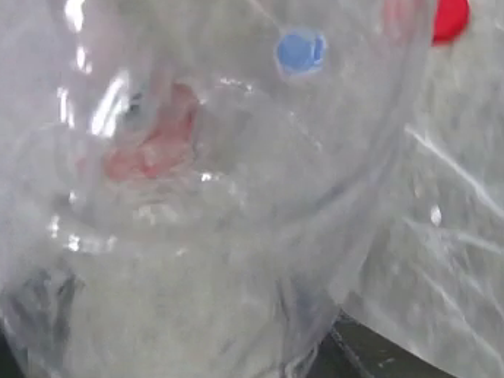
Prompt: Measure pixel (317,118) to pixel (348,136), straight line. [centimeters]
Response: Roughly 2 cm.

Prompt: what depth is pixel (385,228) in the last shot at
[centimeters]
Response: Roughly 31 cm.

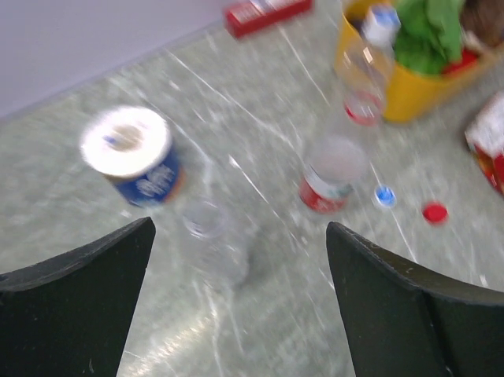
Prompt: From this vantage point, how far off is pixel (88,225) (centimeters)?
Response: Roughly 44 cm.

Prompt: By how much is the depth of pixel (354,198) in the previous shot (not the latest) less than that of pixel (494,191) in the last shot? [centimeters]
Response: 15 cm.

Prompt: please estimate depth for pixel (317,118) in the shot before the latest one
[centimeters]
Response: Roughly 33 cm.

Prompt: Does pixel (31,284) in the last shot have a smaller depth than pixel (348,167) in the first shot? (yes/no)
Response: Yes.

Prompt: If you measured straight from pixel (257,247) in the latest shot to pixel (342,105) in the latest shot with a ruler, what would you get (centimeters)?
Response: Roughly 23 cm.

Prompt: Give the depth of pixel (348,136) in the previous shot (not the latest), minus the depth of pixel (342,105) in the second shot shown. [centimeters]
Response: 5 cm.

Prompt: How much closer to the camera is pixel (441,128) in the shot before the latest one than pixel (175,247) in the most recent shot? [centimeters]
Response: 11 cm.

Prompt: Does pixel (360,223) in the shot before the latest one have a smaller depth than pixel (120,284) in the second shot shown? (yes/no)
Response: No.

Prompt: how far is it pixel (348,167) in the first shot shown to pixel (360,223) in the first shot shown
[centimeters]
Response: Roughly 3 cm.

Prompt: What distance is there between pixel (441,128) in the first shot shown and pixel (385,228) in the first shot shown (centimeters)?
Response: Roughly 6 cm.

